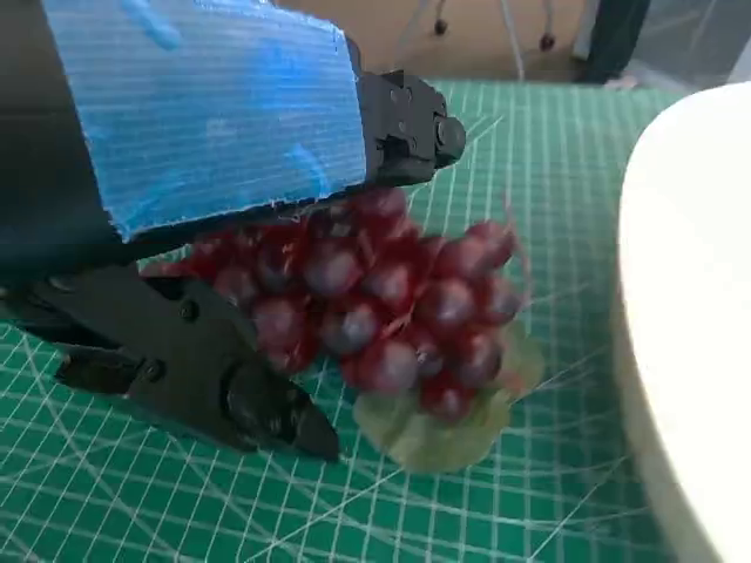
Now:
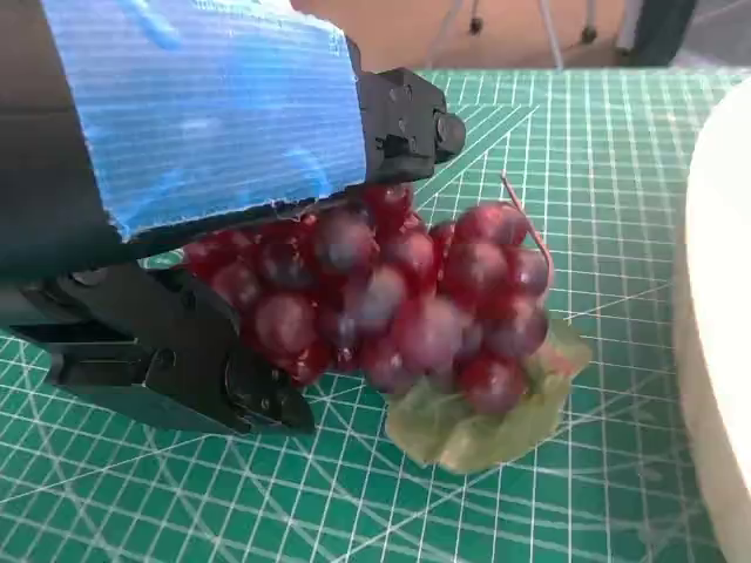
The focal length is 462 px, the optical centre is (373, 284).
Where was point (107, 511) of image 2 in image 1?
[122, 479]
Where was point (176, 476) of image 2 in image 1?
[185, 447]
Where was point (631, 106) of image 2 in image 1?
[584, 119]
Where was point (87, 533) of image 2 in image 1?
[105, 497]
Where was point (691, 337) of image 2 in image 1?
[620, 314]
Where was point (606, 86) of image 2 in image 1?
[562, 99]
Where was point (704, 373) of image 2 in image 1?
[627, 339]
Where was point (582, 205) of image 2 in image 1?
[540, 208]
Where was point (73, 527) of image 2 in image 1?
[91, 492]
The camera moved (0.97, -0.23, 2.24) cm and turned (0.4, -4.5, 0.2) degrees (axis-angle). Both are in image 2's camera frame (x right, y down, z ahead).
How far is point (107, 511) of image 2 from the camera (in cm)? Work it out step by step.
In image 1: (122, 479)
Lens distortion: small
Corrected for the turn = (122, 479) rotated by (-0.4, 4.5, -0.2) degrees = (167, 476)
Parallax in x = 167 - 107 = 60 px
Pixels from centre = 167 - 373 = -206 px
Depth = (focal length · move right - pixels from centre · move ahead) / parallax = (462 · 0.97 - (-206) · 2.24) / 60 = (448.14 - (-461.44)) / 60 = 909.58 / 60 = 15.2 cm
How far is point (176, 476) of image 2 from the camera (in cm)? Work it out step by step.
In image 1: (185, 447)
Lens distortion: small
Corrected for the turn = (185, 447) rotated by (-0.4, 4.5, -0.2) degrees = (226, 447)
Parallax in x = 226 - 176 = 50 px
Pixels from centre = 226 - 373 = -147 px
Depth = (focal length · move right - pixels from centre · move ahead) / parallax = (462 · 0.97 - (-147) · 2.24) / 50 = (448.14 - (-329.28)) / 50 = 777.42 / 50 = 15.5 cm
